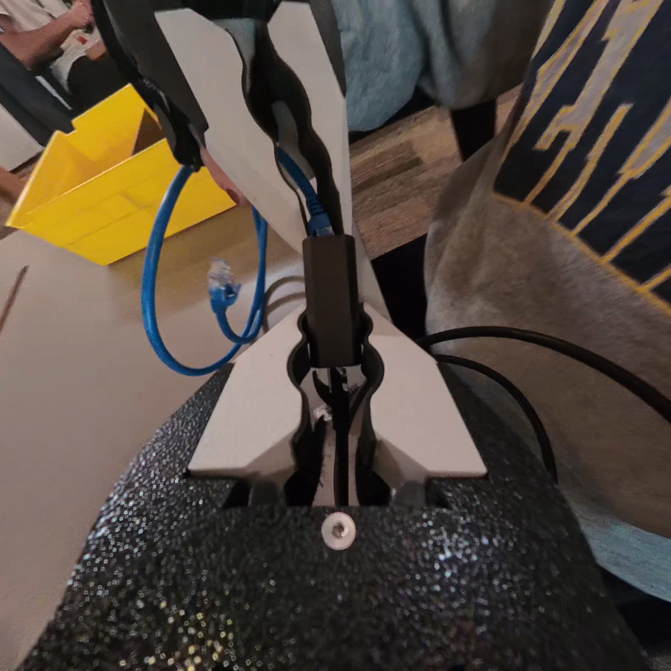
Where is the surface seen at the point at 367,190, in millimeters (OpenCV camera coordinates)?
(142, -651, 1262)

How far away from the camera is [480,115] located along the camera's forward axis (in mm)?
337

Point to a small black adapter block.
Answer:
(329,290)

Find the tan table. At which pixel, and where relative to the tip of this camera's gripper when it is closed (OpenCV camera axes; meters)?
[72, 363], offset (-0.335, 0.051, 0.207)

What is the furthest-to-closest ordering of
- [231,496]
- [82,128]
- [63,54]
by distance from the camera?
[63,54], [82,128], [231,496]

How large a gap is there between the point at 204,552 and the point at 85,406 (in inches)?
14.91

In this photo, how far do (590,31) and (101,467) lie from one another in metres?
0.482

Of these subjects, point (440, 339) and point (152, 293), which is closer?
point (152, 293)

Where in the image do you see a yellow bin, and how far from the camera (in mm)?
(108, 196), 326 mm

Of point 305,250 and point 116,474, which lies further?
point 116,474

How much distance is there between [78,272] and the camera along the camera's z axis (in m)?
0.451

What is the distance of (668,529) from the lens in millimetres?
145

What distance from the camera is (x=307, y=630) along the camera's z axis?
0.039 meters

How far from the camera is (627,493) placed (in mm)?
157

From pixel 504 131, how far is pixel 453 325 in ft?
0.536

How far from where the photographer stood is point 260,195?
12.3 centimetres

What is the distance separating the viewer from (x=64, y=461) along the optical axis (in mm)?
295

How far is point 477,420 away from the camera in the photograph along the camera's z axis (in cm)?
7.5

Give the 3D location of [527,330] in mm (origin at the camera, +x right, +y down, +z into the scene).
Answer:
(142, -4, 208)
